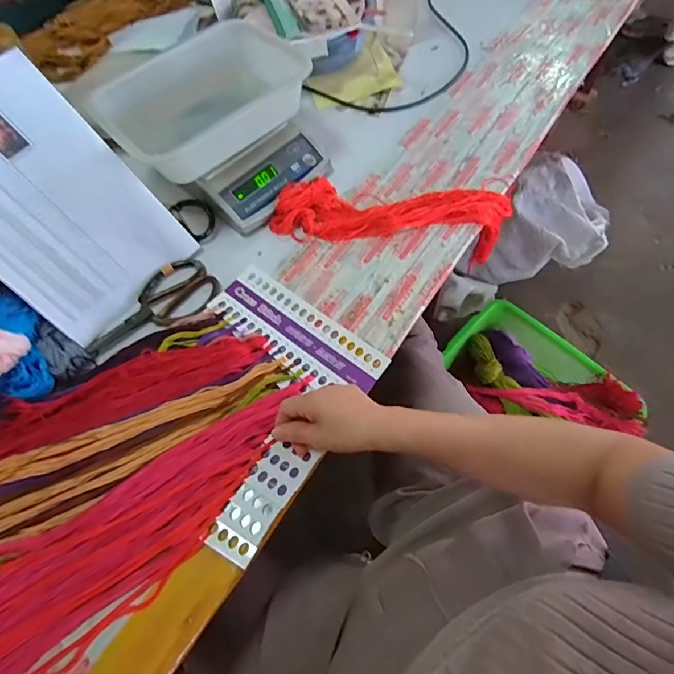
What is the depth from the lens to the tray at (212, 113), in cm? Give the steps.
Opposite edges: (120, 147), (300, 47)
Real span across the view ≈ 30.6 cm
Span in the image = √((300 - 120)² + (147 - 47)²) = 206 px
Focal length ≈ 420 px
Depth = focal length · real span / span in the image = 420 · 30.6 / 206 = 62.4 cm
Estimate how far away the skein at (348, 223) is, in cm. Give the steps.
Opposite edges: (277, 199), (500, 230)
Real span across the view ≈ 35.8 cm
Span in the image = √((500 - 277)² + (230 - 199)²) = 225 px
Depth = focal length · real span / span in the image = 420 · 35.8 / 225 = 66.8 cm
